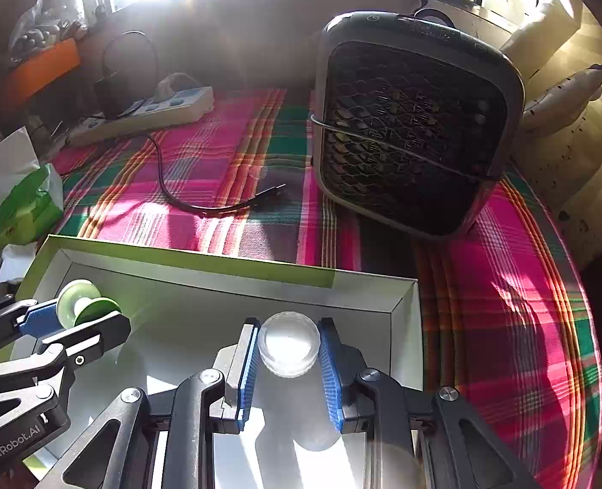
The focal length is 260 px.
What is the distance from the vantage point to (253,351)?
0.09m

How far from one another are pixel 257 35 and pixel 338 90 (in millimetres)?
353

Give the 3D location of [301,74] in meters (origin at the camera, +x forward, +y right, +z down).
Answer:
(0.383, 0.005, -0.293)

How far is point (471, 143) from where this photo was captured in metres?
0.10

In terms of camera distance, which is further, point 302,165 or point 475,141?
point 302,165

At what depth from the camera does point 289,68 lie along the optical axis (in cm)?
37.6

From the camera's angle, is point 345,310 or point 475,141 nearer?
point 475,141

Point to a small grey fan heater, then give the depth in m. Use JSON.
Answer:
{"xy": [411, 128], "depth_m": 0.115}

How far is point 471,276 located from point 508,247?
64 mm

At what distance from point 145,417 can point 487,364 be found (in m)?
0.17

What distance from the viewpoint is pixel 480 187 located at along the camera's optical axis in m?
0.11

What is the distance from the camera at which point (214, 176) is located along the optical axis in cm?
21.1

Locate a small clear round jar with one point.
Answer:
(288, 343)

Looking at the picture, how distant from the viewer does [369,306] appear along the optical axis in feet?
0.43

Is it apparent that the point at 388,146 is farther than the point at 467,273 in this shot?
No

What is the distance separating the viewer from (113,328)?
0.340 feet

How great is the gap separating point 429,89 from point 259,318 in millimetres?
144

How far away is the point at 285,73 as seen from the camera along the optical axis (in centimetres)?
38.3

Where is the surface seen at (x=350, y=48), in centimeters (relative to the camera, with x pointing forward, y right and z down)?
(10.0, 2.6, -9.6)
